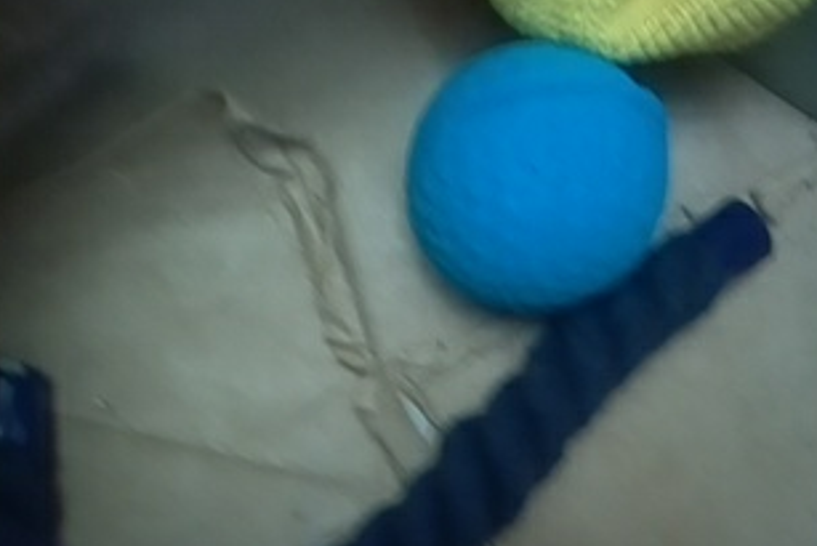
the blue ball depth estimate (cm): 13.0
the blue ball measured width (cm): 4.1
